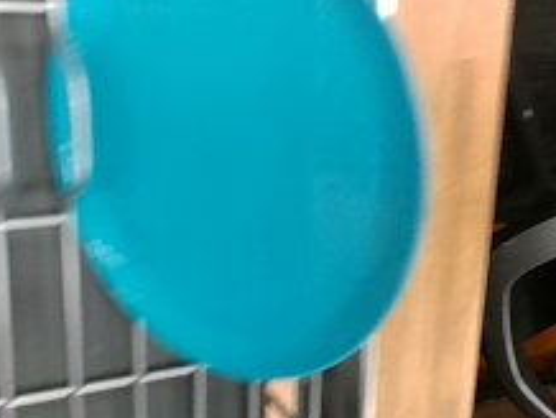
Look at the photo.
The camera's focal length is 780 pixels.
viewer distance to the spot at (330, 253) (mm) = 270
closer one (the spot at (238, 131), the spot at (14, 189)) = spot at (238, 131)
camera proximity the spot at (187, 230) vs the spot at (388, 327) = spot at (187, 230)
